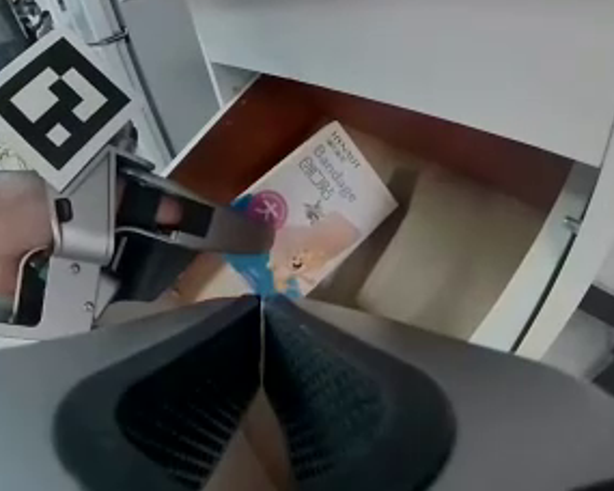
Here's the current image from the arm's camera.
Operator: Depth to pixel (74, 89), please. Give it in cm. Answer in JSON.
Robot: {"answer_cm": 12.3}
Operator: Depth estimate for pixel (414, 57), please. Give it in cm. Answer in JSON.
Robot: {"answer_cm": 11.3}
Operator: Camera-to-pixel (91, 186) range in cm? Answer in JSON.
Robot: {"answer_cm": 13.5}
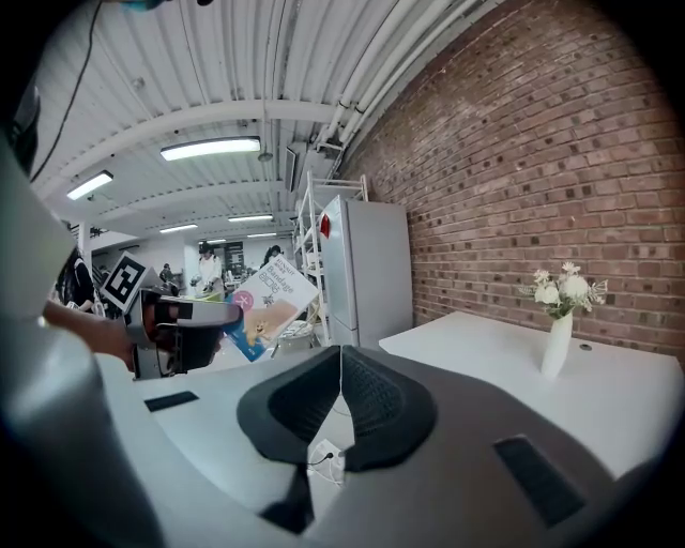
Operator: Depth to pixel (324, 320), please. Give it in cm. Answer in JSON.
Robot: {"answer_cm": 151.5}
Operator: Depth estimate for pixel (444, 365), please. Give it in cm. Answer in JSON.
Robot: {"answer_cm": 46.7}
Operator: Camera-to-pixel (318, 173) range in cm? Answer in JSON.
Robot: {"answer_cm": 254.0}
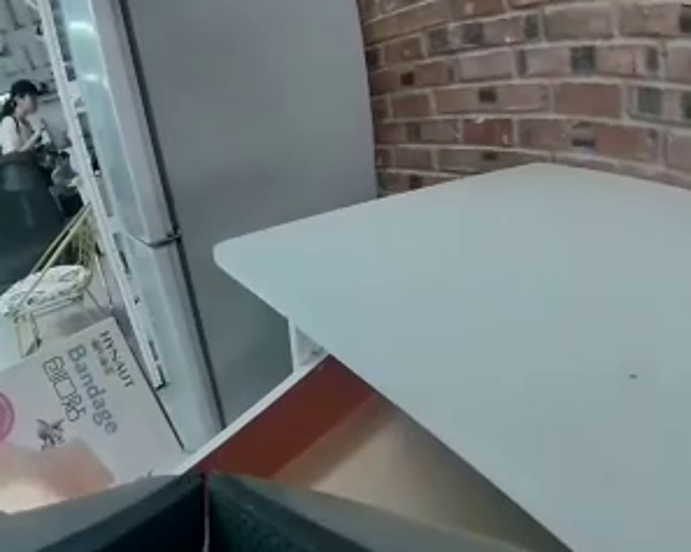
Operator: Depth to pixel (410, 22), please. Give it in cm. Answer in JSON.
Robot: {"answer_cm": 72.3}
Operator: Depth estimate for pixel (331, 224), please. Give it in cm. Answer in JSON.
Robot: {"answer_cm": 34.6}
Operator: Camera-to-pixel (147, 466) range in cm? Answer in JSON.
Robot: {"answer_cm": 14.6}
